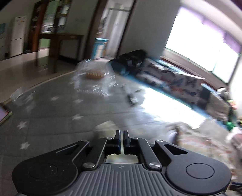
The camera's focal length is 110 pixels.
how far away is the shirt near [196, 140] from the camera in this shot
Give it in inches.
The camera is 13.0 inches from the shirt near [196, 140].
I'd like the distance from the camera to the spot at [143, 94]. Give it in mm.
Looks like 501 millimeters.
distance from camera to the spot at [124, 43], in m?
The spot at [124, 43] sits about 1.911 meters away.
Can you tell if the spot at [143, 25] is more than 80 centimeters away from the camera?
Yes.
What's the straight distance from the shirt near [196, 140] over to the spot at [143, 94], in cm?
Around 30.4 centimeters, point to point.
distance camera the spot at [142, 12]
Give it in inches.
The camera is 58.9 inches from the spot at [142, 12].
